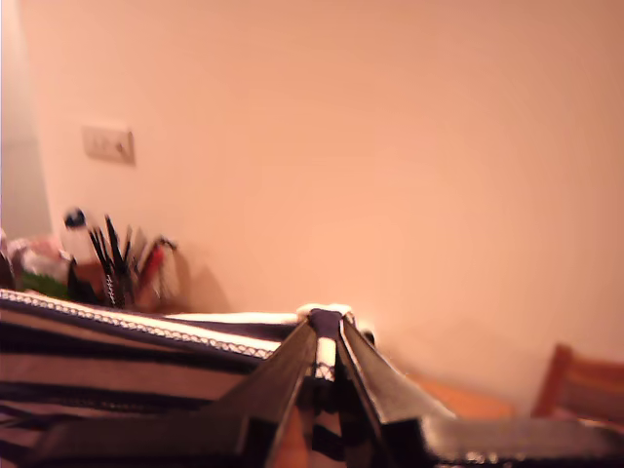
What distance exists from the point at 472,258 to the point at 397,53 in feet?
1.381

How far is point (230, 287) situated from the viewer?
114.8 cm

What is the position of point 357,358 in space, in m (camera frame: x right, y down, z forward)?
(0.009, 0.028, 0.101)

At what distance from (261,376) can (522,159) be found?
810 mm

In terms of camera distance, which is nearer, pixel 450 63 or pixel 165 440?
pixel 165 440

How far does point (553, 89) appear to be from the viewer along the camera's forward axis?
2.410 ft

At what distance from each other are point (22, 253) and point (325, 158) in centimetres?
73.4

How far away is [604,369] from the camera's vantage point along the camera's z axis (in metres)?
0.852

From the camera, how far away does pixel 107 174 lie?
1163 mm

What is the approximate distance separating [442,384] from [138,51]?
1.019 metres

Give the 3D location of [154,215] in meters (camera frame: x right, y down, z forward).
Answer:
(-0.425, -0.046, 1.155)

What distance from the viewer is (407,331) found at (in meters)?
1.006

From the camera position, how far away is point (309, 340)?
11.1cm

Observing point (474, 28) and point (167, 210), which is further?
point (167, 210)

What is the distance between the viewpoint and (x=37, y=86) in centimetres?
114.6

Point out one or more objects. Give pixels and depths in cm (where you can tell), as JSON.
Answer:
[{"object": "plain wall", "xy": [390, 146], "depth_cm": 86.7}, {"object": "t-shirt", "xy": [118, 356]}, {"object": "switch plate", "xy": [108, 143], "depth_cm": 112.6}]

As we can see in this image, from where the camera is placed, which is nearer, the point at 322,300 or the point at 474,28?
the point at 474,28

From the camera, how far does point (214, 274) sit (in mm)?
1154
